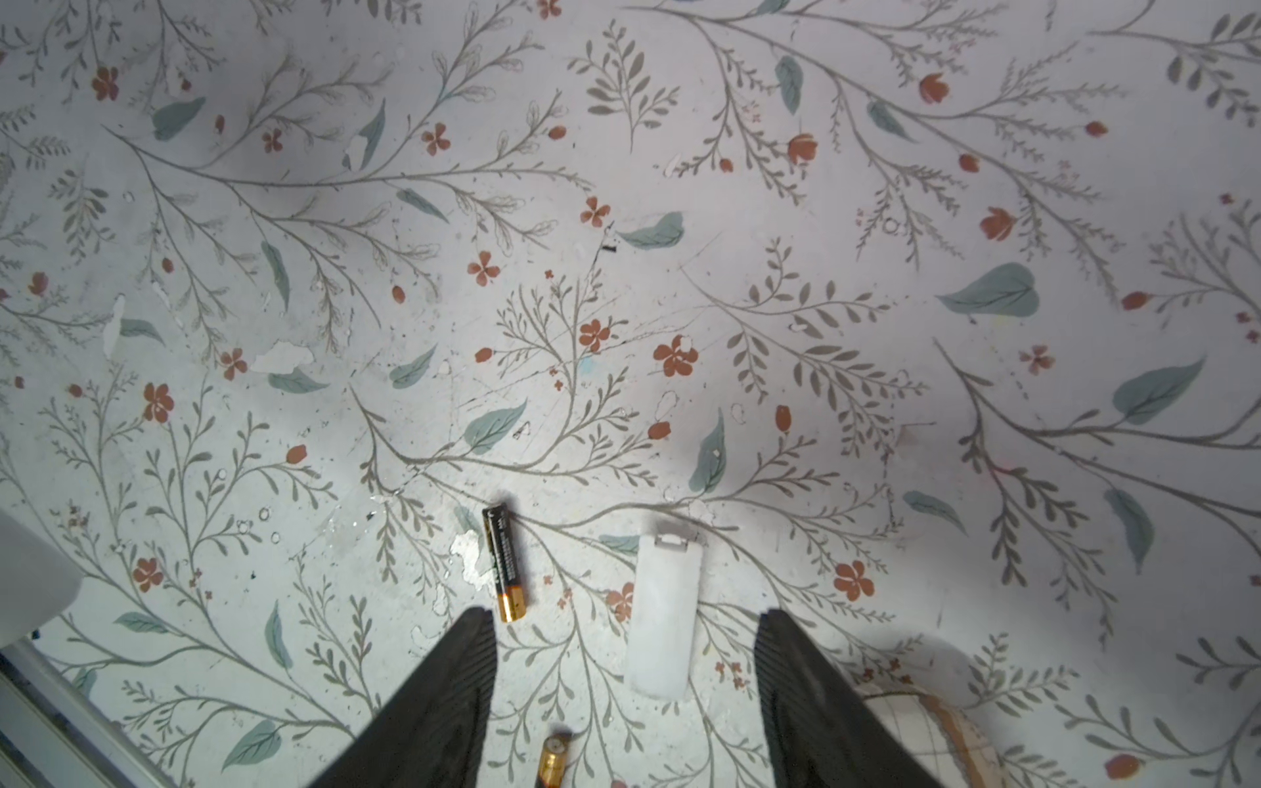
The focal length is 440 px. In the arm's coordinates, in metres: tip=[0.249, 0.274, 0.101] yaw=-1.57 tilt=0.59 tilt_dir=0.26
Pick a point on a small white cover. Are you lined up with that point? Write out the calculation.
Small white cover: at (662, 614)
Spot straight below the gripper: (655, 544)
Error right in the picture ≈ 0.002 m
Error up in the picture ≈ -0.026 m
Picture right, in the arm's axes = (cos(yaw), sin(yaw)) = (cos(-1.57), sin(-1.57)) = (0.001, -1.000)
Picture up, in the arm's axes = (-sin(yaw), cos(yaw)) = (1.000, 0.001)
Move = error right * picture right + error up * picture up = 0.002 * (0.001, -1.000) + (-0.026) * (1.000, 0.001) = (-0.026, -0.002) m
New position = tip + move = (0.249, 0.274) + (-0.026, -0.002) = (0.223, 0.272) m
Distance to move = sqrt((-0.026)^2 + (-0.002)^2) = 0.026 m
Lined up (within 0.02 m)? 0.026 >= 0.02, so no
